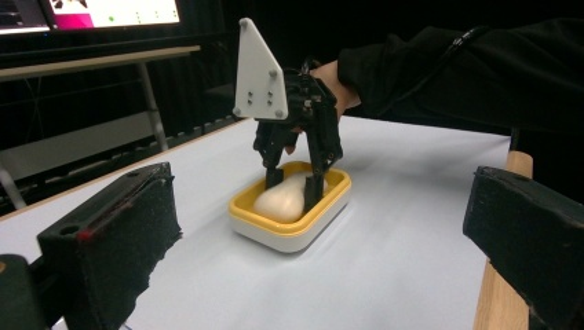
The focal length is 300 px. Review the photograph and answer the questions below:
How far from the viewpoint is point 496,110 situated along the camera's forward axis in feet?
0.992

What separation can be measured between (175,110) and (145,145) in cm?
34.3

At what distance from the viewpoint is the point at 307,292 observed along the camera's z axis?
24.5cm

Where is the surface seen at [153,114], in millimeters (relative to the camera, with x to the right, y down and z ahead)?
(-784, -285, 1700)

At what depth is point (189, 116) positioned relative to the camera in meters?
2.378

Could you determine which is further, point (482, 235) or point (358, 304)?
point (358, 304)

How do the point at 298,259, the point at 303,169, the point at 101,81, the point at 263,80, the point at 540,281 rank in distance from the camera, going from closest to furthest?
1. the point at 540,281
2. the point at 263,80
3. the point at 298,259
4. the point at 303,169
5. the point at 101,81

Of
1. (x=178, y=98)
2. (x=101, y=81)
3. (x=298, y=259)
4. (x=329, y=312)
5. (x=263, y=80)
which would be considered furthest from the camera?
(x=178, y=98)

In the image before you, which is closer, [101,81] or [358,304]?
[358,304]

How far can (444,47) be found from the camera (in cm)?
30.2

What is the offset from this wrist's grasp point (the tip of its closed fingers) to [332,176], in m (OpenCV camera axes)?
(0.040, 0.008, 0.244)

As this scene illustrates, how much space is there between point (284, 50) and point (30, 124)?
59.08 inches

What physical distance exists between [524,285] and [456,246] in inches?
9.23

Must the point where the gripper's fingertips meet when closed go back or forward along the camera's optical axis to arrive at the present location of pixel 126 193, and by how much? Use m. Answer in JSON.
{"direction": "back", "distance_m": 0.043}

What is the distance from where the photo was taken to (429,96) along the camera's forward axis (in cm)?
32.3

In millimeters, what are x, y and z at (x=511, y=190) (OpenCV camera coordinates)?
(56, 7, 75)

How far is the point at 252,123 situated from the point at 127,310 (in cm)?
61.9

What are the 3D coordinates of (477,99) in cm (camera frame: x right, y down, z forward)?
(19.2, -6.7, 30.4)

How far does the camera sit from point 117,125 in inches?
67.01

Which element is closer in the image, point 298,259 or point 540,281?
point 540,281

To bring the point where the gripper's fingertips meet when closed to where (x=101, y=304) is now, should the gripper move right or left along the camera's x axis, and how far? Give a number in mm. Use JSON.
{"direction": "left", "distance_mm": 49}

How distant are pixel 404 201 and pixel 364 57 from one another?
0.173 m

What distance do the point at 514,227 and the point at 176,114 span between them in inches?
96.43

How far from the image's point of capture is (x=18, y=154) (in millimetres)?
1424

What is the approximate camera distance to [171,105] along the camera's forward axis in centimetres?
225.3

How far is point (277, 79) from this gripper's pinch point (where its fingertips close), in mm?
151

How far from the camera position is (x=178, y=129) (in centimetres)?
234.9
